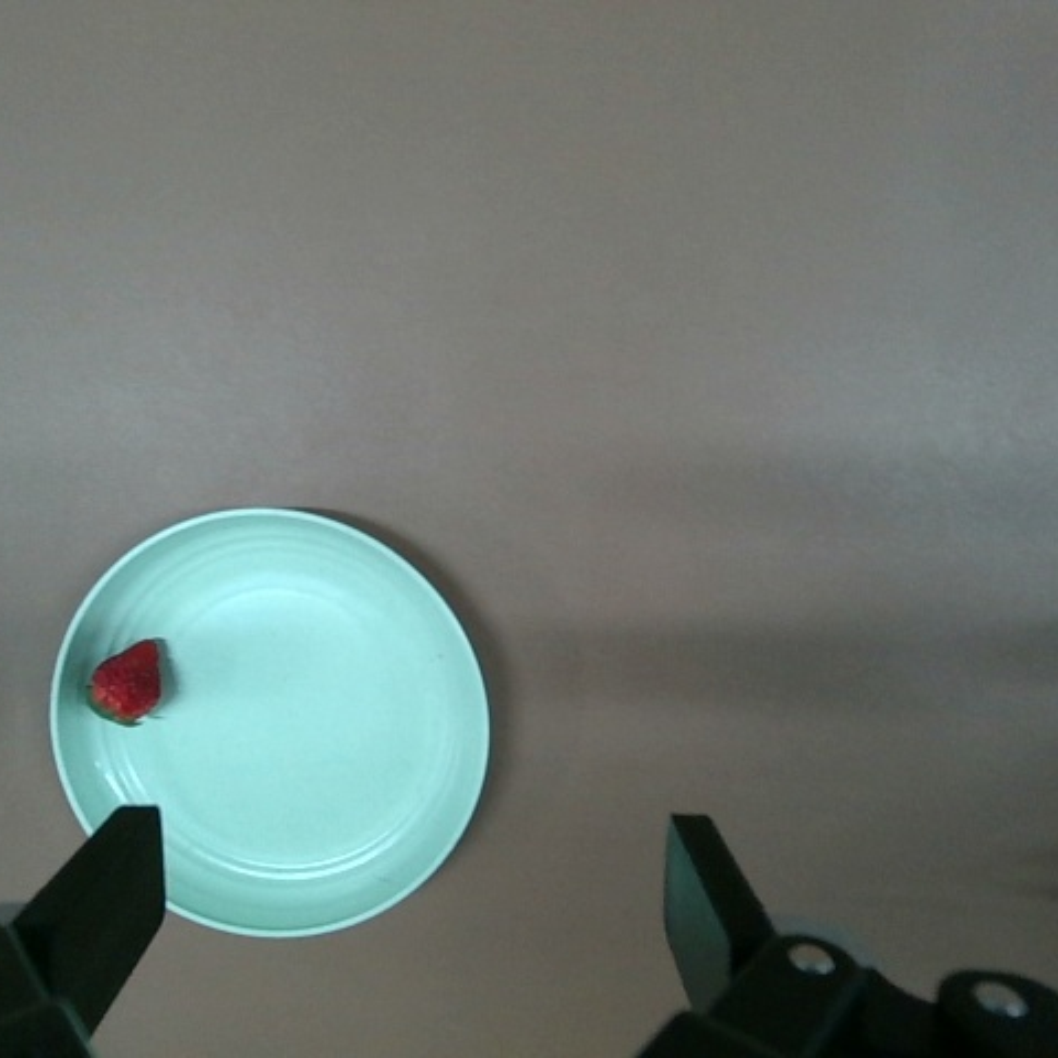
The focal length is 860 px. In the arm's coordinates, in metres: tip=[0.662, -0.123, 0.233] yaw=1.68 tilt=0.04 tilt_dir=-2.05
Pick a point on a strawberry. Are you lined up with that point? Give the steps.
Strawberry: at (128, 682)
Going straight down, the gripper lands at: (462, 648)
Offset right in the picture ≈ -0.149 m
Offset up in the picture ≈ -0.014 m
Picture right, in the arm's axes = (cos(yaw), sin(yaw)) = (cos(1.68), sin(1.68)) = (-0.109, 0.994)
Picture up, in the arm's axes = (-sin(yaw), cos(yaw)) = (-0.994, -0.109)
Move = offset right × picture right + offset up × picture up = -0.149 × (-0.109, 0.994) + (-0.014) × (-0.994, -0.109) = (0.030, -0.147) m
Target = tip + move = (0.662, -0.123) + (0.030, -0.147) = (0.692, -0.270) m
Distance to move = √(0.030² + (-0.147)²) = 0.150 m
Lined up (within 0.02 m)? 0.150 ≥ 0.02, so no
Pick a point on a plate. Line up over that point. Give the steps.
Plate: at (353, 838)
Going straight down, the gripper lands at: (462, 648)
Offset right in the picture ≈ -0.055 m
Offset up in the picture ≈ -0.096 m
Picture right, in the arm's axes = (cos(yaw), sin(yaw)) = (cos(1.68), sin(1.68)) = (-0.109, 0.994)
Picture up, in the arm's axes = (-sin(yaw), cos(yaw)) = (-0.994, -0.109)
Move = offset right × picture right + offset up × picture up = -0.055 × (-0.109, 0.994) + (-0.096) × (-0.994, -0.109) = (0.101, -0.044) m
Target = tip + move = (0.662, -0.123) + (0.101, -0.044) = (0.763, -0.167) m
Distance to move = √(0.101² + (-0.044)²) = 0.110 m
Lined up before moving (within 0.02 m)? 0.110 ≥ 0.02, so no
